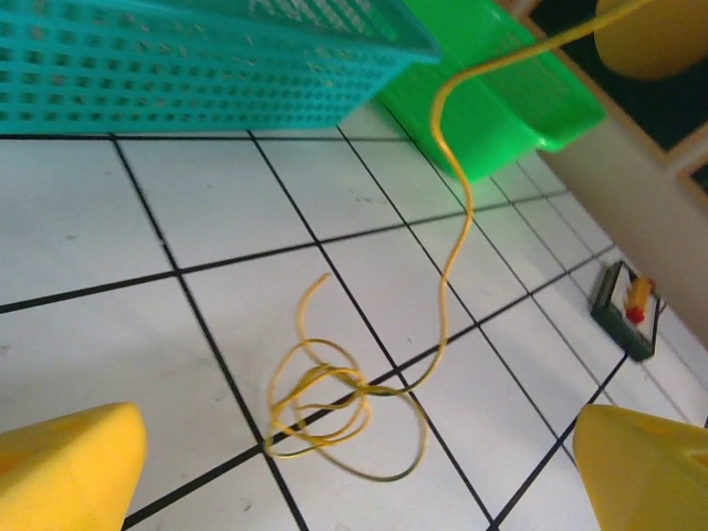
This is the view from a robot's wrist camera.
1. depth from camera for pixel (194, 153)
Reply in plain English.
Looks like 289 millimetres.
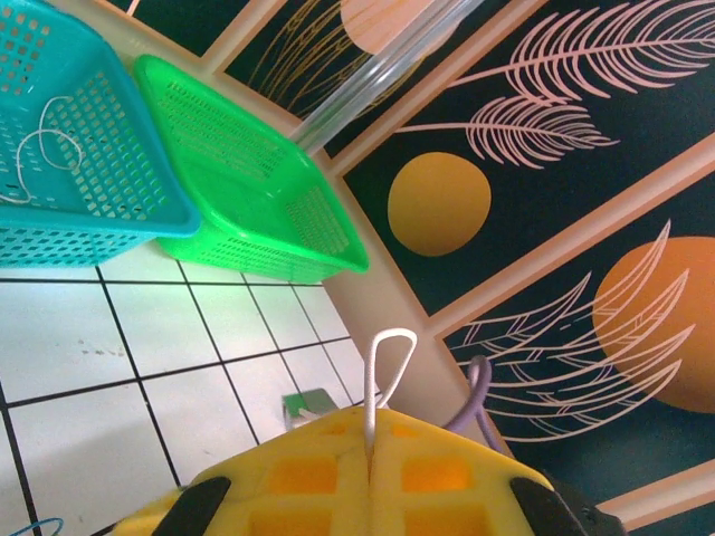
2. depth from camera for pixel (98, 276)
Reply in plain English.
Looks like 405 millimetres.
